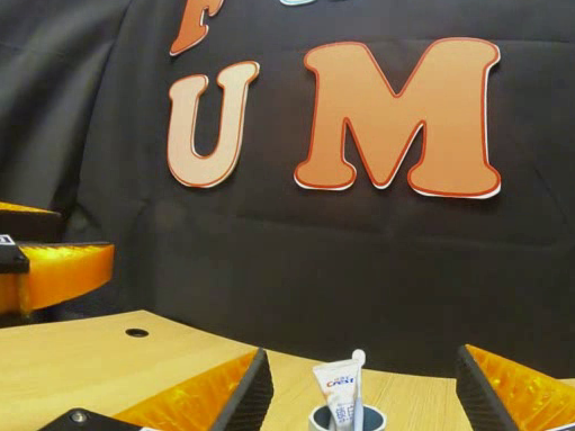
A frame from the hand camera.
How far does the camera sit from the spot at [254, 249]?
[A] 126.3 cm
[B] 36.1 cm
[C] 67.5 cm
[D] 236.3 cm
C
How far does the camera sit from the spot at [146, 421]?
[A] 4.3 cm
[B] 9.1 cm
B
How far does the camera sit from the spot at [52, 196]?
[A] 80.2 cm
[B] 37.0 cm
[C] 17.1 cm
A
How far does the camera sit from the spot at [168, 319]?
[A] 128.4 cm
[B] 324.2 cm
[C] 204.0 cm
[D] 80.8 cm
D
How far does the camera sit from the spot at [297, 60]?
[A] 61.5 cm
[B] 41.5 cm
A
